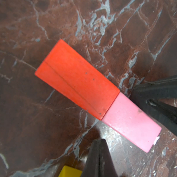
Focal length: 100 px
Does the width of the pink bar at [130, 122] exceed 1 cm?
yes
From this vantage point, how far off is the red bar at [76, 79] in centimetres?
That's 7.5 cm.
